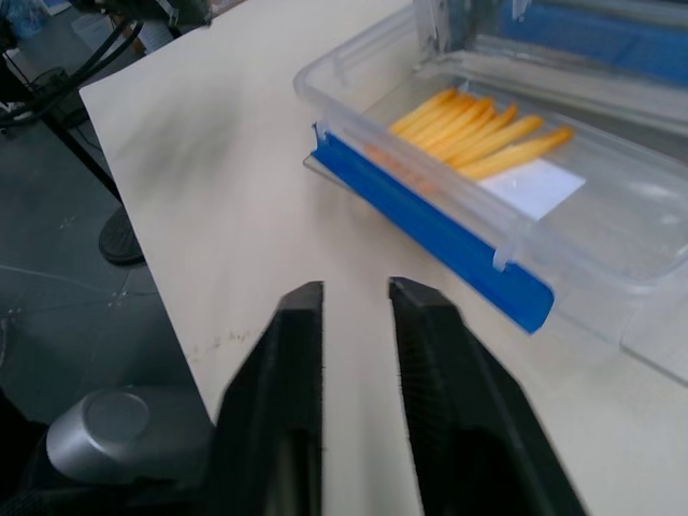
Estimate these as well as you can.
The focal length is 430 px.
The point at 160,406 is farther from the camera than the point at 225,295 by 12cm.
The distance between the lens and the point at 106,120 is 50cm.
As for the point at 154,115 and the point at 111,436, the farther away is the point at 154,115.
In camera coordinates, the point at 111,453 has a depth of 35cm.
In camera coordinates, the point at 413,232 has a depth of 20cm.
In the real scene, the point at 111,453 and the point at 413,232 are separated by 32cm, point to point.
